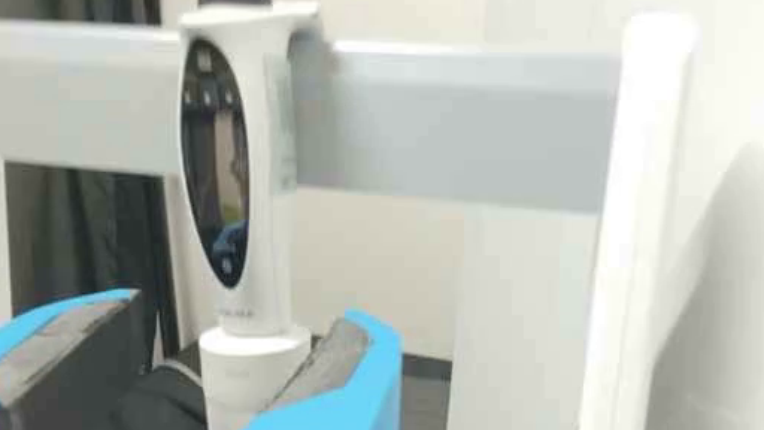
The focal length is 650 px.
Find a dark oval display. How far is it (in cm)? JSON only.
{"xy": [212, 111], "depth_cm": 21.0}
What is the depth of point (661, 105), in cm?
19.6
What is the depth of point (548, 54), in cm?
20.9
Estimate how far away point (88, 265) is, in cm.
123.9
